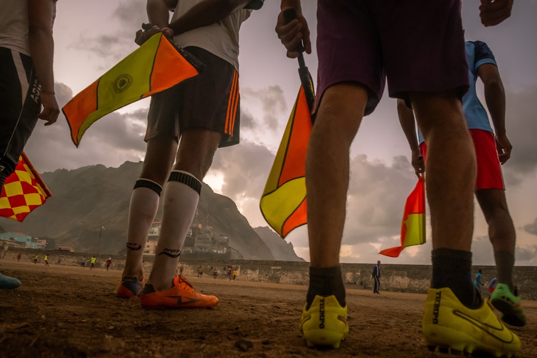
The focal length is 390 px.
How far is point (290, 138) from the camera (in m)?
1.344
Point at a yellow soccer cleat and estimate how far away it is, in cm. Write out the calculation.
Location: (324, 322)
Opposite edges: (320, 345), (329, 296)
Span in pixels = √((329 − 320)² + (345 − 296)²) = 50 px
Actual span ≈ 11.1 cm
Depth = focal length × actual span ÷ span in pixels = 390 × 11.1 ÷ 50 = 86.6 cm
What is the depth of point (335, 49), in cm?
107.2
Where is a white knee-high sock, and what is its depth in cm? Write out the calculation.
Location: (174, 226)
Opposite edges: (159, 290), (187, 172)
Span in pixels = √((187 − 159)² + (290 − 172)²) = 121 px
Actual span ≈ 43.0 cm
Depth = focal length × actual span ÷ span in pixels = 390 × 43.0 ÷ 121 = 138.6 cm
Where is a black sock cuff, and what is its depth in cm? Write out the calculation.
Location: (451, 254)
Opposite edges: (430, 253), (471, 255)
Span in pixels = √((471 − 430)² + (255 − 253)²) = 41 px
Actual span ≈ 9.3 cm
Depth = focal length × actual span ÷ span in pixels = 390 × 9.3 ÷ 41 = 88.5 cm
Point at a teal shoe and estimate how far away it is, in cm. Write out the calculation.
Location: (508, 306)
Opposite edges: (496, 285), (522, 326)
Span in pixels = √((522 − 496)² + (326 − 285)²) = 49 px
Actual span ≈ 18.6 cm
Depth = focal length × actual span ÷ span in pixels = 390 × 18.6 ÷ 49 = 148.0 cm
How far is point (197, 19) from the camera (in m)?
1.636
